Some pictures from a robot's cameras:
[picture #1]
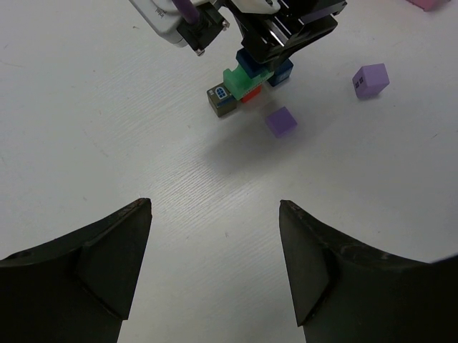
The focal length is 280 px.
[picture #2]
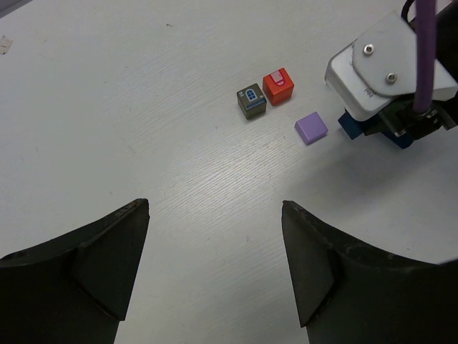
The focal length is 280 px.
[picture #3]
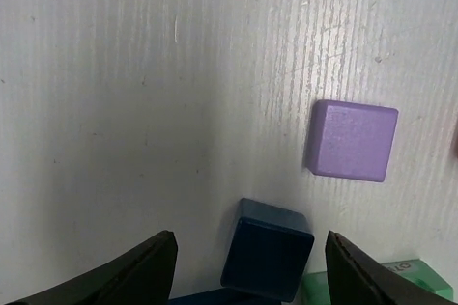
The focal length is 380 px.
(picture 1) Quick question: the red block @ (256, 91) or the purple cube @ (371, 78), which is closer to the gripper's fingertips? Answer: red block
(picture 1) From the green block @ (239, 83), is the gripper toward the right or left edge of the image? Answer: left
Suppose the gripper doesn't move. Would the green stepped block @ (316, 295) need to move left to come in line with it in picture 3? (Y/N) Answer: Y.
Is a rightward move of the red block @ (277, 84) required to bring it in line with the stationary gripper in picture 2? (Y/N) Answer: N.
